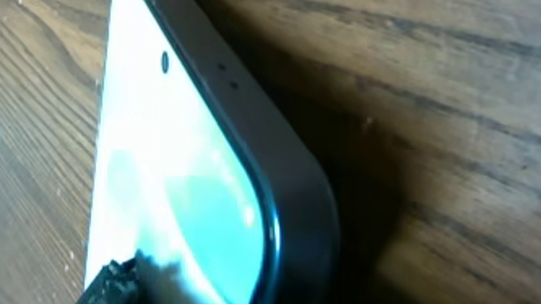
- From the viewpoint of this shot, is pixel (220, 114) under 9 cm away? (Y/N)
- Y
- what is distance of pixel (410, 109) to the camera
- approx. 7 cm
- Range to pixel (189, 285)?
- approx. 8 cm
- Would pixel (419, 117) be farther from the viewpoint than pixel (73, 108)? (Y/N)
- N
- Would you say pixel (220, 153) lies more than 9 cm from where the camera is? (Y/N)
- N
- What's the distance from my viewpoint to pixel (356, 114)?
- approx. 8 cm
